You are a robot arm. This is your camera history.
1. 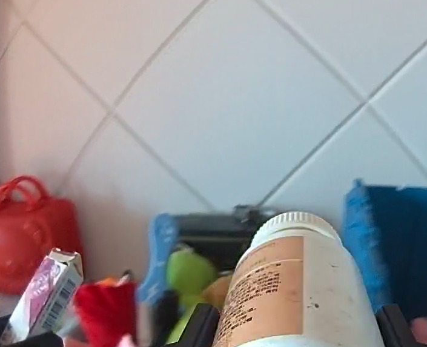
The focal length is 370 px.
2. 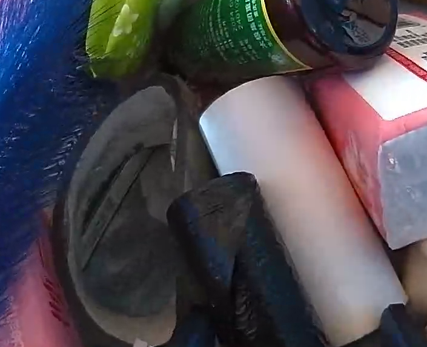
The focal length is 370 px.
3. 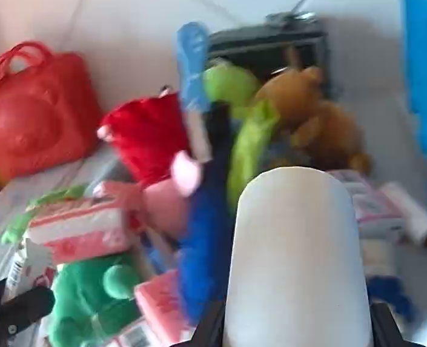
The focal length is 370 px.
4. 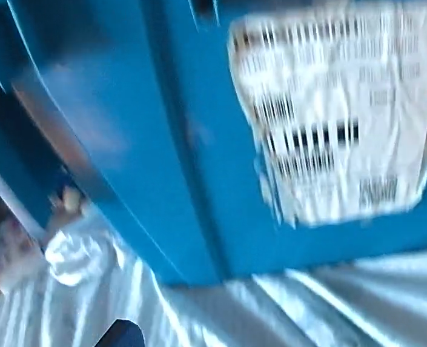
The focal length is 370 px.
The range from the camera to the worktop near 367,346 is 0.220 m.
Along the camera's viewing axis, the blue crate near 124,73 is 0.150 m out.
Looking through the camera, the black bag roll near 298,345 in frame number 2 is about 0.087 m away.
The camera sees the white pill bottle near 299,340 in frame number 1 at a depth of 0.072 m.
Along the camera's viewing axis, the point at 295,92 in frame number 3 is 0.467 m out.
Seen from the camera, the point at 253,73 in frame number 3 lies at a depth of 0.642 m.
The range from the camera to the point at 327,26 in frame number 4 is 0.130 m.
